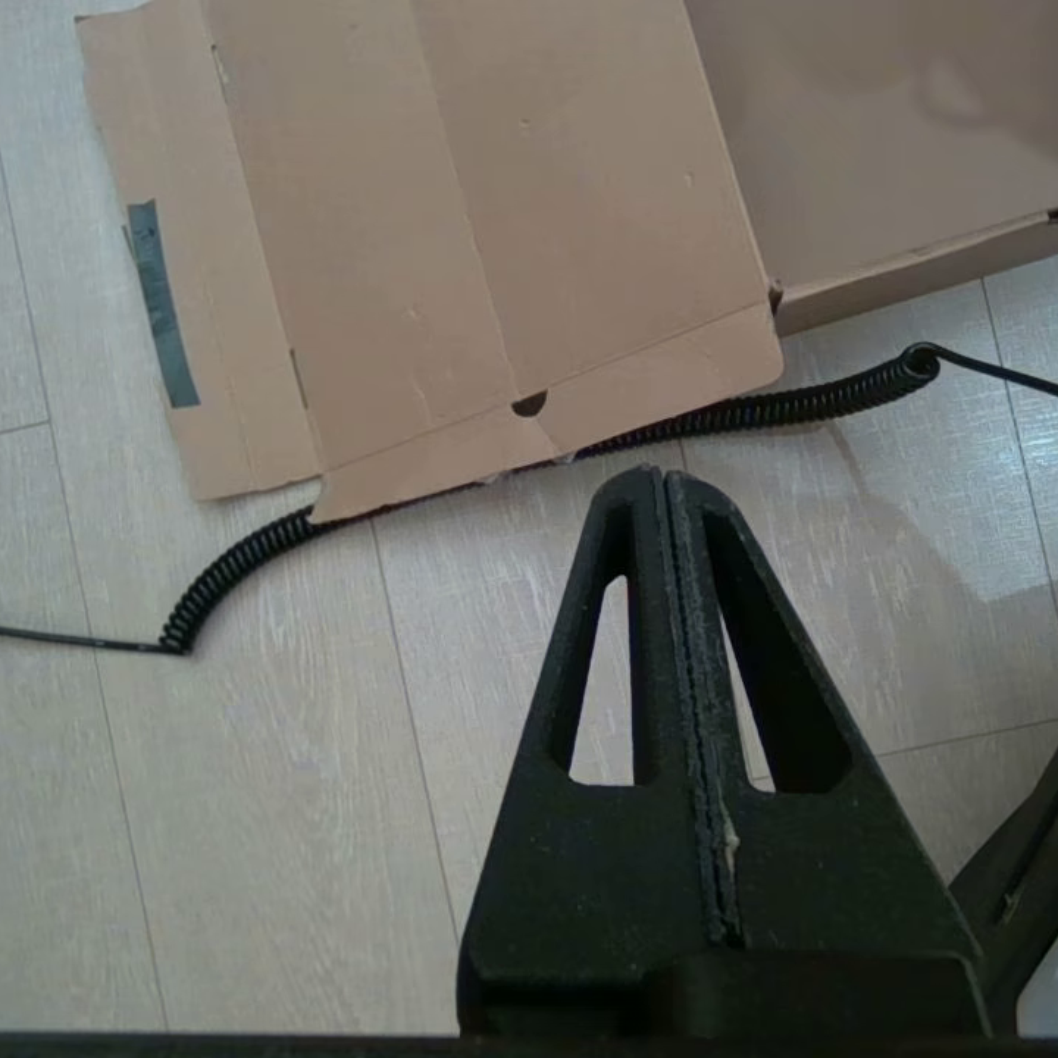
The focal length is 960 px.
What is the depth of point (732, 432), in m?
0.631
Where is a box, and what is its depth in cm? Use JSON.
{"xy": [501, 210], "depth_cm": 58.4}
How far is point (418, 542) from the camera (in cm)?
65.1
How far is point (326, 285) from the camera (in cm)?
64.1
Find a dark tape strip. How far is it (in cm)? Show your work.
Location: (143, 218)
Edge pixels: (138, 203), (183, 406)
Apparent size = √((183 - 138)² + (406 - 203)²) = 208 px
Real size ≈ 14.8 cm
Distance = focal length · real size / apparent size = 960 · 14.8 / 208 = 68.3 cm
